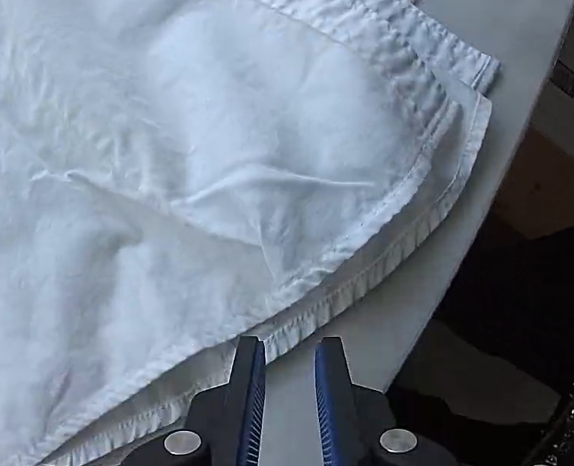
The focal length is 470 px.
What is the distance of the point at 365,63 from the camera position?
0.570 feet

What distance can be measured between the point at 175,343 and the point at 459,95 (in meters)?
0.15

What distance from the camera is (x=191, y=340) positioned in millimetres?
159

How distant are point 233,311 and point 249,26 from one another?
116 millimetres

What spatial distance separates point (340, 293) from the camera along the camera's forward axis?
0.558 feet

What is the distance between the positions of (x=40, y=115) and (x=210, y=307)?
11.0 centimetres

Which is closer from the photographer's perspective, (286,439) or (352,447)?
(352,447)

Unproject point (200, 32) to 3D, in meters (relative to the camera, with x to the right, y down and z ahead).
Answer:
(-0.037, -0.085, 0.184)

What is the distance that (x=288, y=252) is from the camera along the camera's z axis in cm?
16.8

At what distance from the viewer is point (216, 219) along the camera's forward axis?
0.543ft

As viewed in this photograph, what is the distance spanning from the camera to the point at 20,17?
7.33 inches

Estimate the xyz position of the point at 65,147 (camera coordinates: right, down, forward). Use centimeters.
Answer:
(-9.0, -3.5, 17.4)

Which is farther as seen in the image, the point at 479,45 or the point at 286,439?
the point at 479,45

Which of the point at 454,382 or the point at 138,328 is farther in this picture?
the point at 454,382

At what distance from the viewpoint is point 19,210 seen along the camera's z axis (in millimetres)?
169

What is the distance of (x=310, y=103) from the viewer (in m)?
0.17

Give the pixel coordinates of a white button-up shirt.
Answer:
(85, 77)

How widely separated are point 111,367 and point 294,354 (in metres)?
0.07
